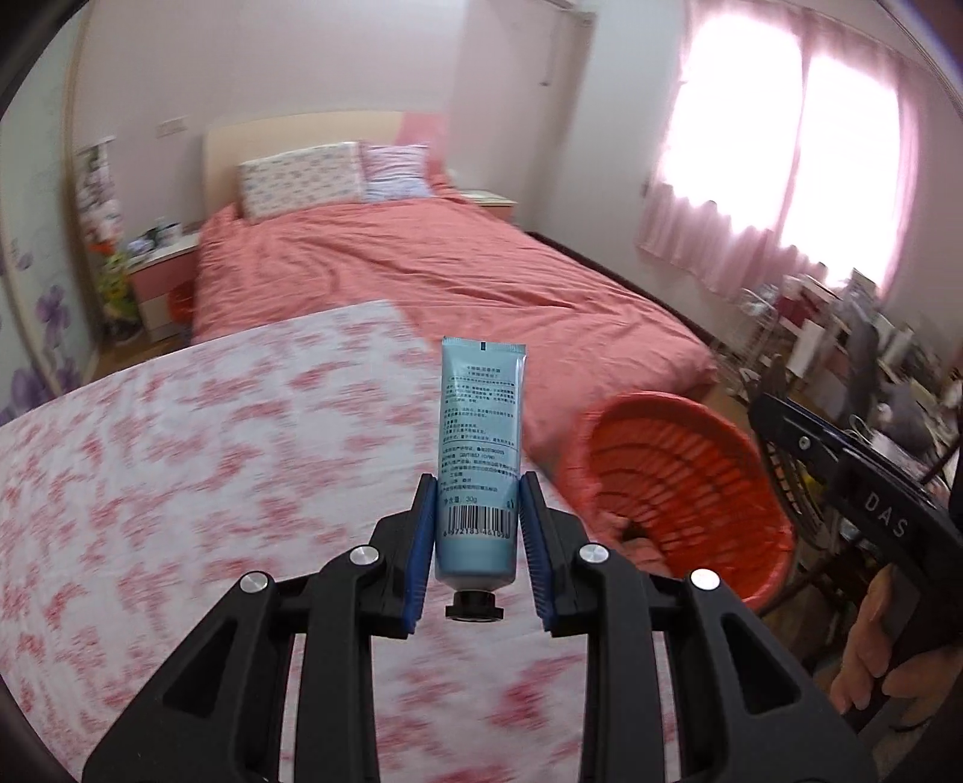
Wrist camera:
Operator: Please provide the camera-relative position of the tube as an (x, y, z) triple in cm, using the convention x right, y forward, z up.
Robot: [0.0, 12.4, -1.5]
